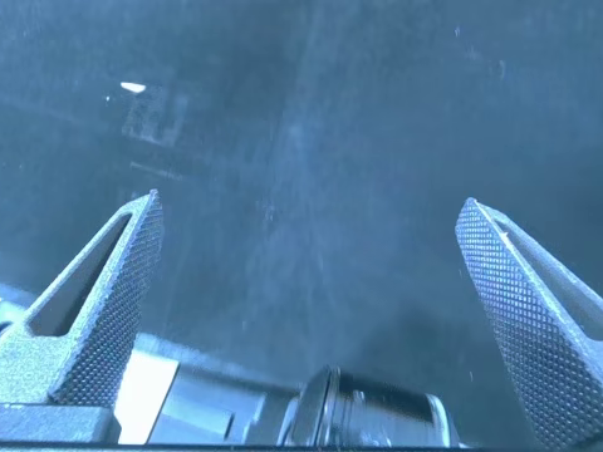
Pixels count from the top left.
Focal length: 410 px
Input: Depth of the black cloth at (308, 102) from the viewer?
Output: 328 mm
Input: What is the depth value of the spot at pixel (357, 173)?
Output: 318 mm
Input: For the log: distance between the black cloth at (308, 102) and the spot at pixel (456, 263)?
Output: 168 mm
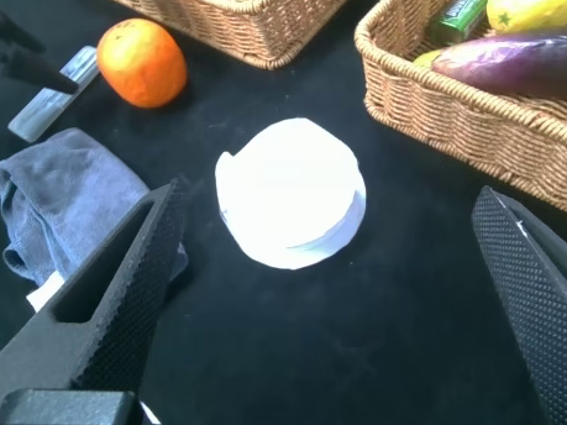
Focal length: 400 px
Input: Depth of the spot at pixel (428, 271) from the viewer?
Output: 254 mm
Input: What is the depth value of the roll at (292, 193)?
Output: 272 mm
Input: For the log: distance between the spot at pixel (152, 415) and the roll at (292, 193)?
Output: 173 mm
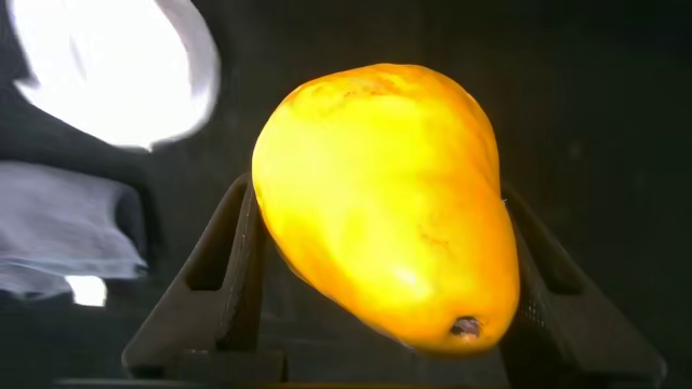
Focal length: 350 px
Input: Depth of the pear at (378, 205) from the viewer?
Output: 71 mm
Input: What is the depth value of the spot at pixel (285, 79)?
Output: 216 mm
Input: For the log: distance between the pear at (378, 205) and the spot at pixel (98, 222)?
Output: 268 mm
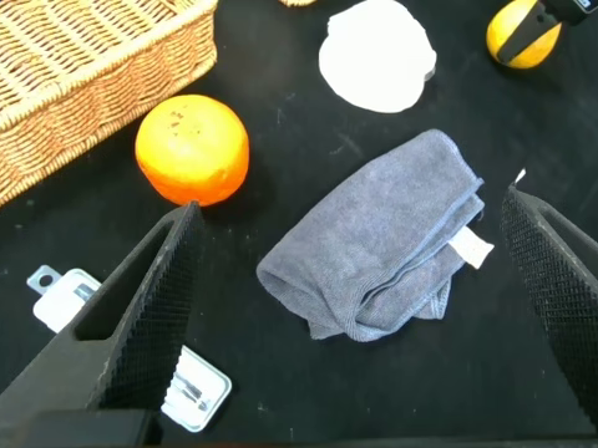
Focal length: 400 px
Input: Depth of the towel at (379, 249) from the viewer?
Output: 286 mm
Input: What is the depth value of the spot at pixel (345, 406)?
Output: 261 mm
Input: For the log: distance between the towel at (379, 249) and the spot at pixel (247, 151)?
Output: 114 mm
